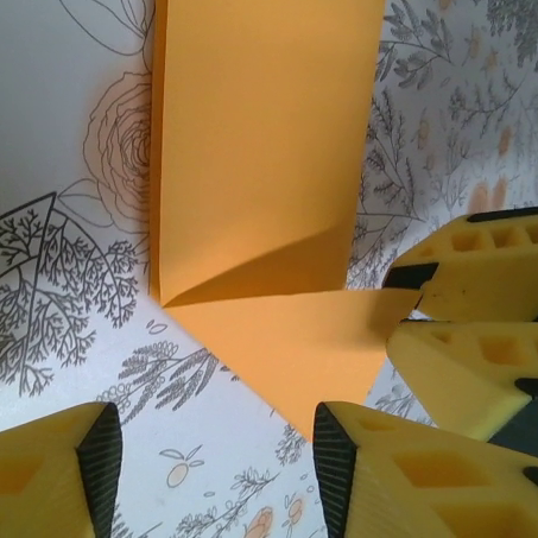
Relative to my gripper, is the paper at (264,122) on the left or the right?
That's right.

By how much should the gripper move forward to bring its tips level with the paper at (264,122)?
Something like 73 millimetres.

